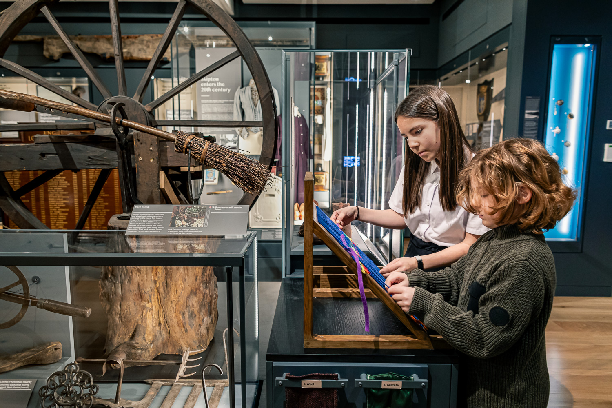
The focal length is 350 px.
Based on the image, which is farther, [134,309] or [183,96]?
[183,96]

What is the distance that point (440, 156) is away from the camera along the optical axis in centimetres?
130

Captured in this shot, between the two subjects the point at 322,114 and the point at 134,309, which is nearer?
the point at 134,309

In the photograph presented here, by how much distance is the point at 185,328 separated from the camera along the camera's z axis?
4.66 feet

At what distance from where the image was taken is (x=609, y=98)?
2969 millimetres

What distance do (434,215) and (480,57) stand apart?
103 inches

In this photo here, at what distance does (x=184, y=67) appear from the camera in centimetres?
362

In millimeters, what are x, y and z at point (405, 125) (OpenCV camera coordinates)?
(368, -290, 1298)

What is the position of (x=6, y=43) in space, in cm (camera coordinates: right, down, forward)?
(-143, -76, 168)

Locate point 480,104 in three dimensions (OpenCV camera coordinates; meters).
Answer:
(1.68, -0.96, 3.38)

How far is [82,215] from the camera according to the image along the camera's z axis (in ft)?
6.42

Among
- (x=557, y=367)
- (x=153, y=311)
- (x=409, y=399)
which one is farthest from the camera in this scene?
(x=557, y=367)

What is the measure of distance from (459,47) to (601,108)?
1.37 metres

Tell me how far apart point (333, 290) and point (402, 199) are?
51 cm

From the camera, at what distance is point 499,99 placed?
312cm

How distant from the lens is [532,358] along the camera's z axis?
0.90m

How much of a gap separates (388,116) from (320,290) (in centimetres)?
118

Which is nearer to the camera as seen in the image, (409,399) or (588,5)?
(409,399)

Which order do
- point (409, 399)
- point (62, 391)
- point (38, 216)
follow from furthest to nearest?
point (38, 216) > point (62, 391) > point (409, 399)

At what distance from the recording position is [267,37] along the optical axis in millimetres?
3592

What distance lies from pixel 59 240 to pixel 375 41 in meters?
3.62

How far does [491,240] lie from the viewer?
0.96m

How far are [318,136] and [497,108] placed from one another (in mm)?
2021
